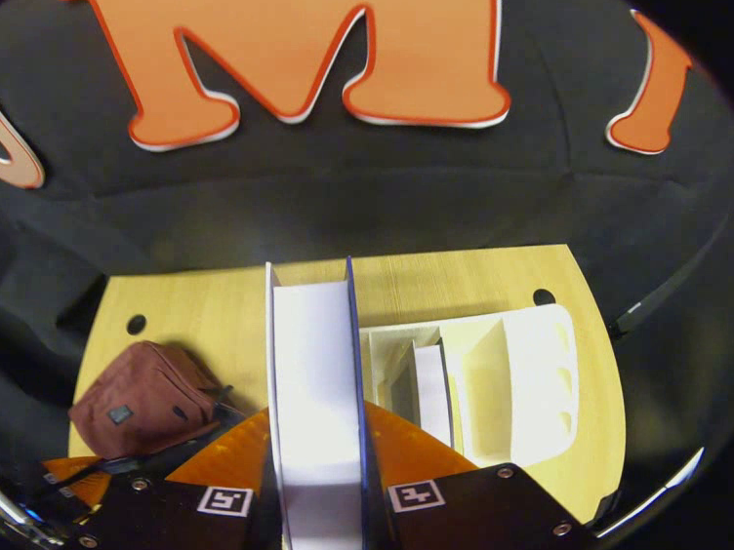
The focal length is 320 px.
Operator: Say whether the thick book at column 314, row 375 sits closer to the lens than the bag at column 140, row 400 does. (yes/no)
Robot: yes
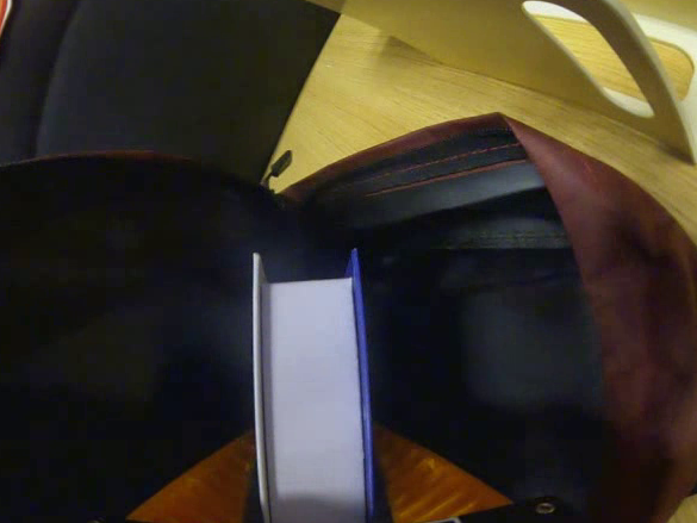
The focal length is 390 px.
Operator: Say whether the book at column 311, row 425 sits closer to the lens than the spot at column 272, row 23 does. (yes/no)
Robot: yes
